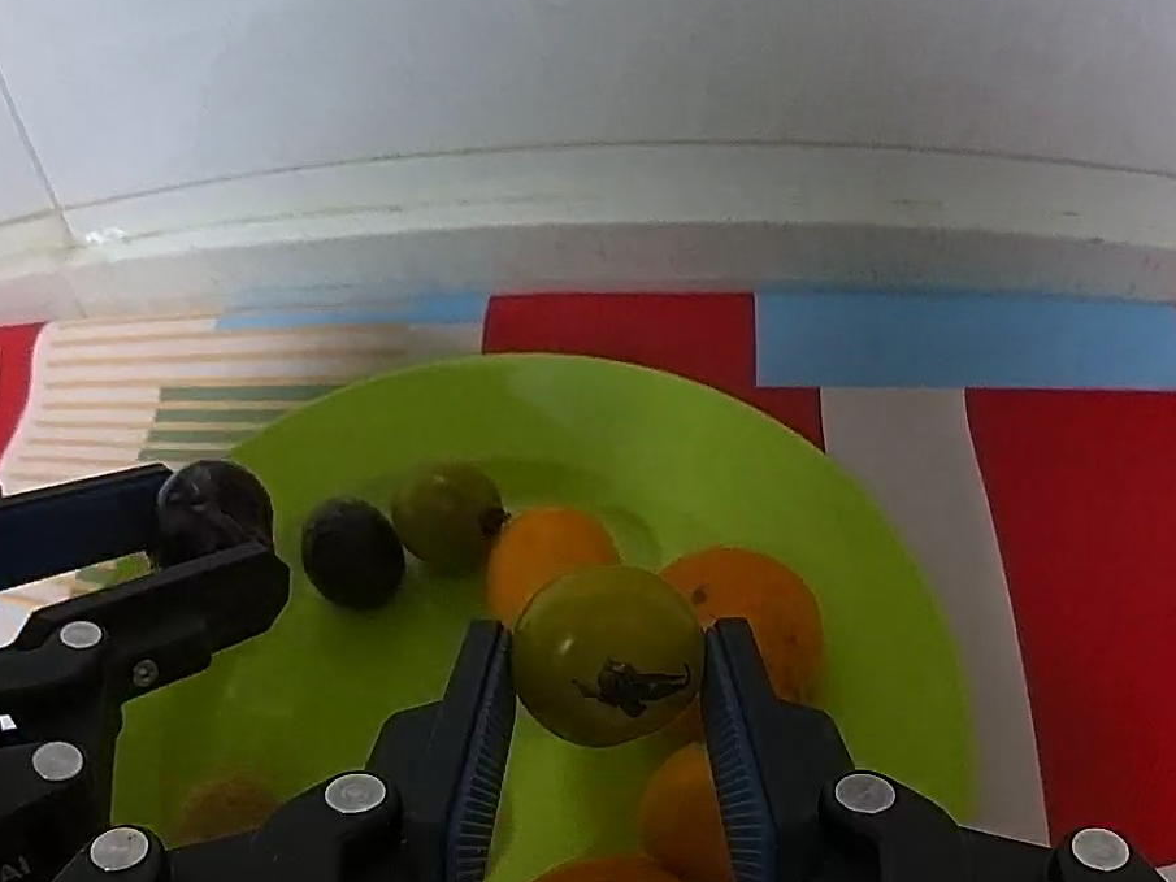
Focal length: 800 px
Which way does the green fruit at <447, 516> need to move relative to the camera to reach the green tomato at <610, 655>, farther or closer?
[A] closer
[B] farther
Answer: A
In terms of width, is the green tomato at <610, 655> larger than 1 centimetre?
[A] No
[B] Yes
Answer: B
